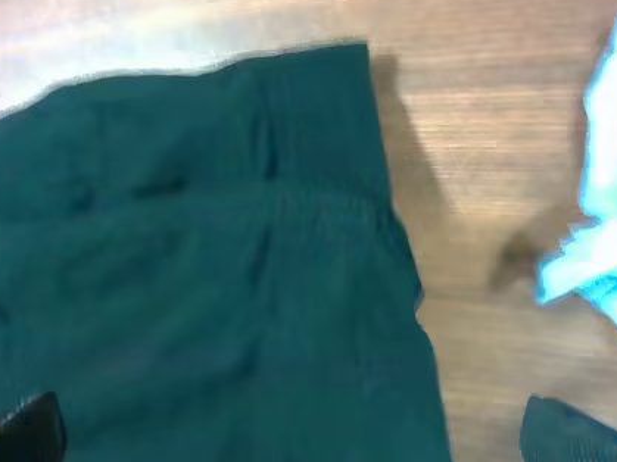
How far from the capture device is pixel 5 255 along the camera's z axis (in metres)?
0.24

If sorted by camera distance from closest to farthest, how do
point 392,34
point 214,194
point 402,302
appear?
point 402,302 < point 214,194 < point 392,34

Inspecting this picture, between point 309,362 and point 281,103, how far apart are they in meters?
0.12

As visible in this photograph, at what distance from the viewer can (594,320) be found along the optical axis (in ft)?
0.66

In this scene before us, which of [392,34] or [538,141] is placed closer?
[538,141]

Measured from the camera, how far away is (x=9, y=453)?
2.94 inches

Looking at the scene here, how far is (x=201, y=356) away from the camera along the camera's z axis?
8.49 inches

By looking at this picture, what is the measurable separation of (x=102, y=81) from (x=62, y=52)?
76 millimetres

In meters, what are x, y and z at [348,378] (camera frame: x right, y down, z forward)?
(0.017, 0.064, 0.206)

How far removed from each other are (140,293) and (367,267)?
0.11 meters

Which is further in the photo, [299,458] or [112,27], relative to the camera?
[112,27]

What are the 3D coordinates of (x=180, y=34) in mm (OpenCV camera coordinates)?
(-78, -120, 294)

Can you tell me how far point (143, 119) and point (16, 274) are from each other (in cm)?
10.2

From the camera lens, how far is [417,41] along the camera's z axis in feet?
0.79

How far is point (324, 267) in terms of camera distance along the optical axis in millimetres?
212

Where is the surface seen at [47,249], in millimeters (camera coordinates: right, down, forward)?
(-127, 9, 231)

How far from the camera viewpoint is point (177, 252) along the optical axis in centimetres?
22.2

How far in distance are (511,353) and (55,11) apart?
0.36 m

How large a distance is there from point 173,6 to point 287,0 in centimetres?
7.8

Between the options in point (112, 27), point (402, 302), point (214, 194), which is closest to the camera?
point (402, 302)

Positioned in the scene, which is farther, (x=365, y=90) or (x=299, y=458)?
(x=365, y=90)

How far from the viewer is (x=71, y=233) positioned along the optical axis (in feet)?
0.75

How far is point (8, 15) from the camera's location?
35.0 centimetres
